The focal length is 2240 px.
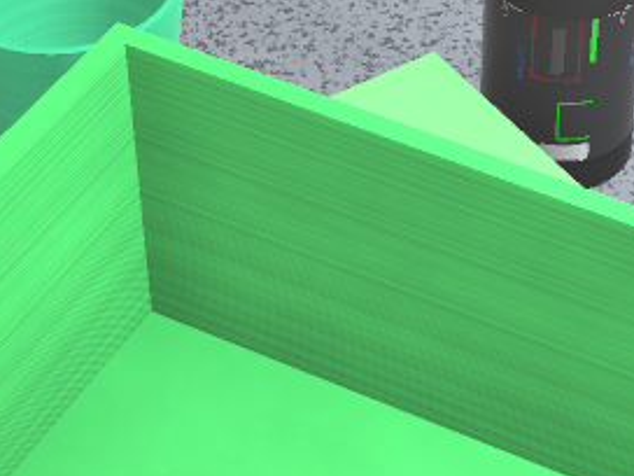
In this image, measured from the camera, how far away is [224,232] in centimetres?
72.4

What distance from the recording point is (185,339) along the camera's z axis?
2.499ft

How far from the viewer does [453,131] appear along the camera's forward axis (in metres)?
0.791

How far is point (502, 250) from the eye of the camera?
662mm

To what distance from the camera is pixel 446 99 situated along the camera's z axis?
0.803 meters

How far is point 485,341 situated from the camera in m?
0.693

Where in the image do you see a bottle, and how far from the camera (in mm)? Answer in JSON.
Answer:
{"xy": [567, 1], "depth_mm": 752}
